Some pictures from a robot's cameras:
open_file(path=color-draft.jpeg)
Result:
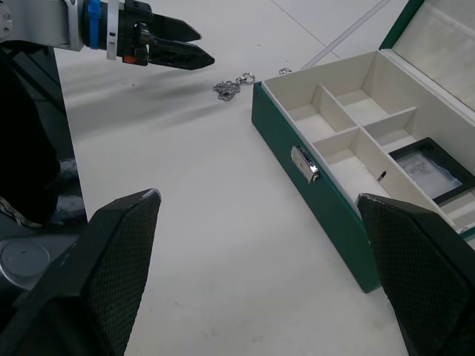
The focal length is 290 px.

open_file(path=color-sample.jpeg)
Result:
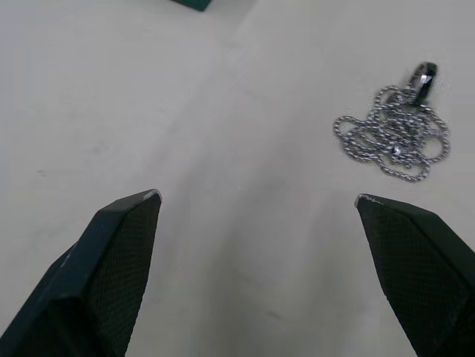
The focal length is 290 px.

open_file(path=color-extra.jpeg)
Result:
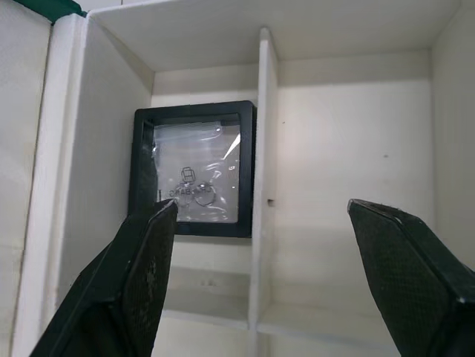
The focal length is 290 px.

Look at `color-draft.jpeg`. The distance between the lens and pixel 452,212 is 27.5 centimeters.
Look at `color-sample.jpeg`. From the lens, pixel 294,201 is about 12.6 centimeters away.
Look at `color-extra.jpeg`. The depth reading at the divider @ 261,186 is 12.7 centimeters.
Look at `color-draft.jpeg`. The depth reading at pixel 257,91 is 30.8 centimeters.
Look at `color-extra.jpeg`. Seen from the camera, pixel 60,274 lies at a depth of 12.4 centimeters.
